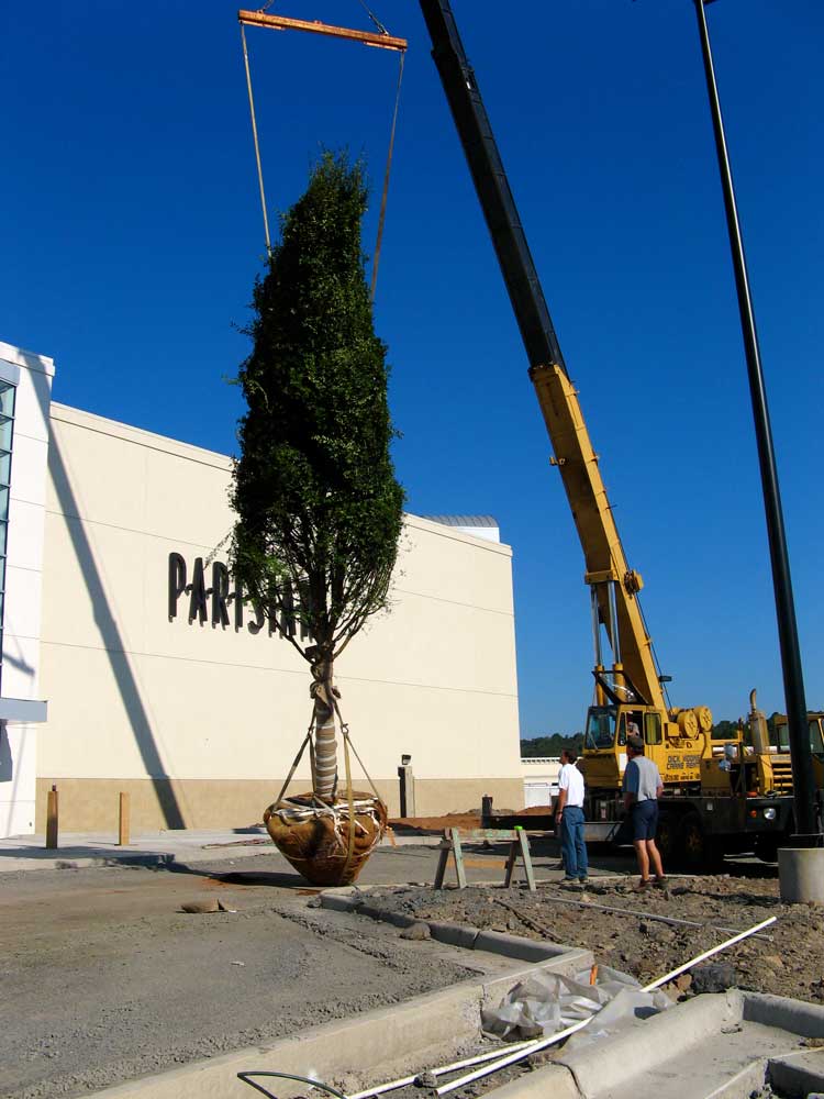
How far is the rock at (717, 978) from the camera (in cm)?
635.9
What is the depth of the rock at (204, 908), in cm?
958.6
